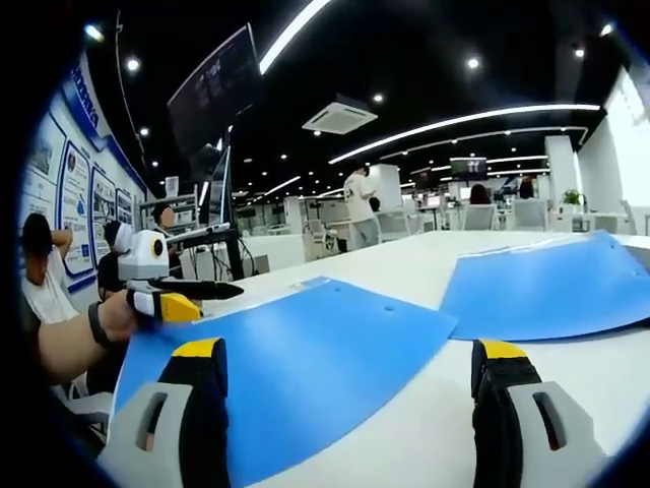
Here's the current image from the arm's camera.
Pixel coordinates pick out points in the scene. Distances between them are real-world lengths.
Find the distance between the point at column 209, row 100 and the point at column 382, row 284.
846 mm.
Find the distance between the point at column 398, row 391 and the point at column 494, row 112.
4684 mm.
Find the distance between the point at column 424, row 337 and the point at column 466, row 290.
116 mm.
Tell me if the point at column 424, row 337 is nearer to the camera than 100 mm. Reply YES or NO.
NO.
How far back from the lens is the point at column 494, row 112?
2796 mm.
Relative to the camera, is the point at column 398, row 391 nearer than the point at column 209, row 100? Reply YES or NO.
YES.
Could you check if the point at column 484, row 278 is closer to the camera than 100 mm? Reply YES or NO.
NO.
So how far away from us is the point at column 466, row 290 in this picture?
253 mm.
